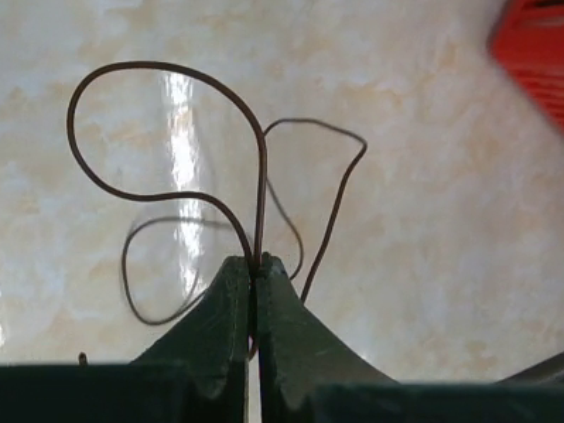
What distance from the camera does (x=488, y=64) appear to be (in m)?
0.40

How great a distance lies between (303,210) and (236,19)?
0.12 metres

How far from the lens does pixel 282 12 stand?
302 millimetres

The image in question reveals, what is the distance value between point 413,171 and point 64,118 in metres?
0.23

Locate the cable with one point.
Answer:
(161, 133)

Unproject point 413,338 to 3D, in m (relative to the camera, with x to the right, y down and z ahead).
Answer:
(0.097, 0.095, 0.419)

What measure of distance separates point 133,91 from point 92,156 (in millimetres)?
38

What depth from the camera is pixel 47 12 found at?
240mm

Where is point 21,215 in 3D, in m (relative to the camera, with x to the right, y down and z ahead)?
(-0.123, 0.002, 0.253)

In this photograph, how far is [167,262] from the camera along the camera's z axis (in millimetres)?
299

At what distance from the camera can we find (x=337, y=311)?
1.220ft

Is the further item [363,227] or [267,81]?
[363,227]

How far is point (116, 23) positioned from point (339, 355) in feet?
0.73

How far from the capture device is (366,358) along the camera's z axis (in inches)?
15.63

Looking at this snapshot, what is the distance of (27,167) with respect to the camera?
0.25 m

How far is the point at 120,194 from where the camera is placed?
0.28m

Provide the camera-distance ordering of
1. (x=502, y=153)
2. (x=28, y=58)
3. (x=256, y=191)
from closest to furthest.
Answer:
(x=28, y=58)
(x=256, y=191)
(x=502, y=153)

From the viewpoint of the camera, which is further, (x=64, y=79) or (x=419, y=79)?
(x=419, y=79)
